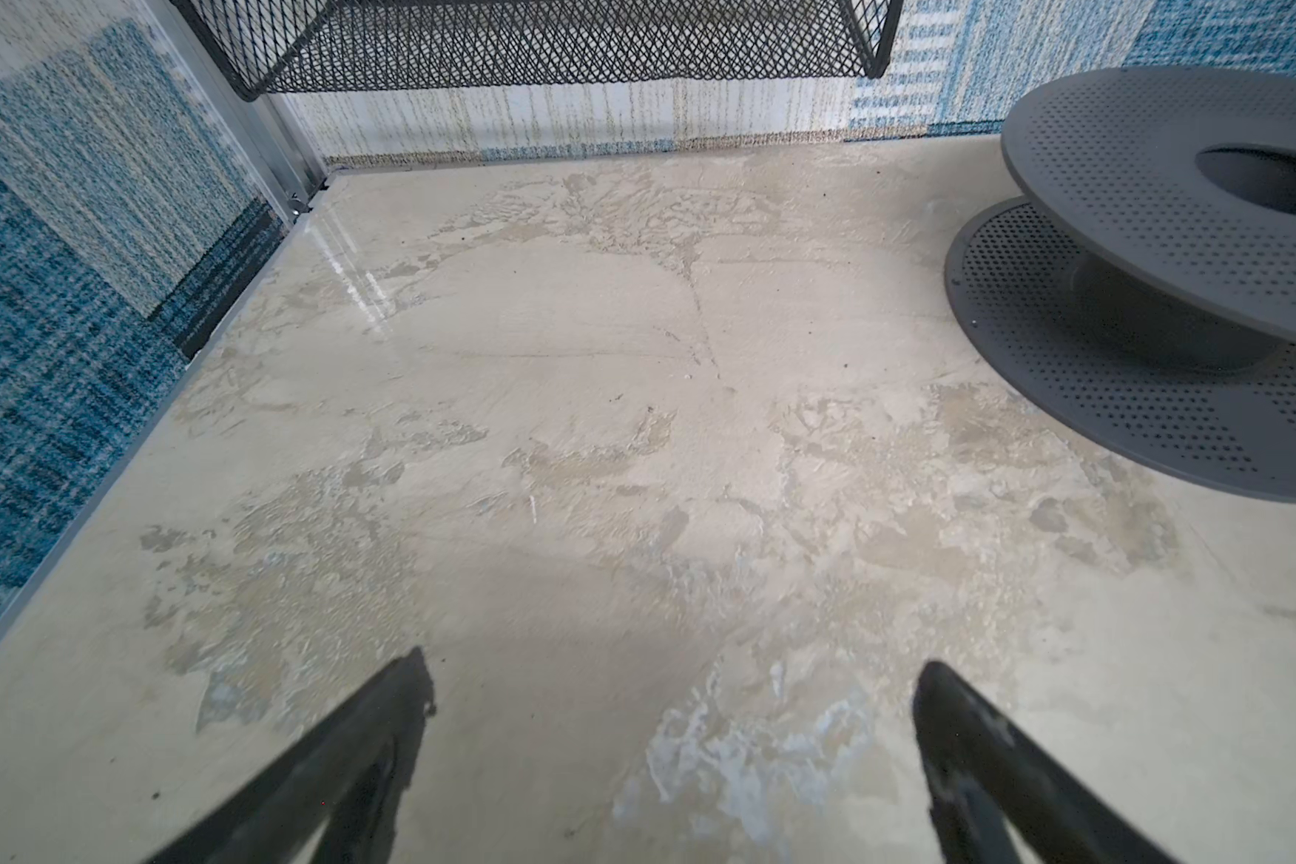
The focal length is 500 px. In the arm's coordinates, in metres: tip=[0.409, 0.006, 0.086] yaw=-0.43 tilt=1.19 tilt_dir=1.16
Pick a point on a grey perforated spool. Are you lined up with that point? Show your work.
Grey perforated spool: pixel (1237, 449)
Where the gripper would land if lowered vertically: (677, 758)
Gap right in the picture ≈ 0.225 m
Gap up in the picture ≈ 0.092 m
Picture right, in the arm's axes = (cos(yaw), sin(yaw)) = (cos(-0.43), sin(-0.43)) = (0.909, -0.417)
Picture up, in the arm's axes = (-sin(yaw), cos(yaw)) = (0.417, 0.909)
Move = gap right × picture right + gap up × picture up = 0.225 × (0.909, -0.417) + 0.092 × (0.417, 0.909) = (0.243, -0.010) m
New position = tip + move = (0.409, 0.006) + (0.243, -0.010) = (0.652, -0.004) m
Length of the move = √(0.243² + (-0.010)²) = 0.243 m
Lined up (within 0.02 m)? 0.243 ≥ 0.02, so no
